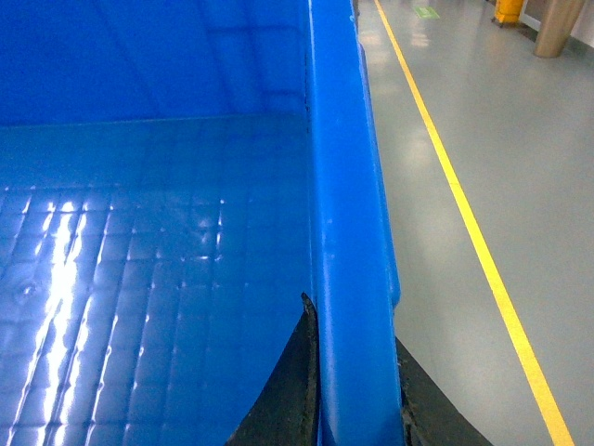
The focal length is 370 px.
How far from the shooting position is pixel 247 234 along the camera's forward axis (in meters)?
0.263

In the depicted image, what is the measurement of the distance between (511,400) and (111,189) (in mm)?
1212

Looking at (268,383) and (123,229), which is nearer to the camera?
(268,383)

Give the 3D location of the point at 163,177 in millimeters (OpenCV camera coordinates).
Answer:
(-107, -42, 287)

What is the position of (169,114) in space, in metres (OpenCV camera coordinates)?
(-0.111, -0.098, 0.310)

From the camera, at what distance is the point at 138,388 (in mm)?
221

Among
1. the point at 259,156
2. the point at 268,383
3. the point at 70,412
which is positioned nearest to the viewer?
the point at 268,383

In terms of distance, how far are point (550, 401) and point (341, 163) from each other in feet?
4.282

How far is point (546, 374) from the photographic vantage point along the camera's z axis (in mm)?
1132

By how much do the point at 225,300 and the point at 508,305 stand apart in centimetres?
137.9

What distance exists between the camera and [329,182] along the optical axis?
9.1cm

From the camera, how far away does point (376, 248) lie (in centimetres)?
8.3

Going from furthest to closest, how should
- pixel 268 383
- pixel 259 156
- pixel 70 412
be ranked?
1. pixel 259 156
2. pixel 70 412
3. pixel 268 383

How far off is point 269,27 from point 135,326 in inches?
8.09

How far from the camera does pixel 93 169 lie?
0.295 meters

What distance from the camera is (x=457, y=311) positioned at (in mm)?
1352

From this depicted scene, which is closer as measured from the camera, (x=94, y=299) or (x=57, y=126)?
(x=94, y=299)

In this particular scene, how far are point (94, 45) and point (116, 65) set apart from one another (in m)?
0.019

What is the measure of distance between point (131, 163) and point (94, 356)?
0.146 metres

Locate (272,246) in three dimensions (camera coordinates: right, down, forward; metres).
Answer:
(-0.021, 0.010, 0.257)

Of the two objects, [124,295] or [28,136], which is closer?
[124,295]

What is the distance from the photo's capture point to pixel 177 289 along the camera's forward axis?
0.814 ft

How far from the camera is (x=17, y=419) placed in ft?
0.711
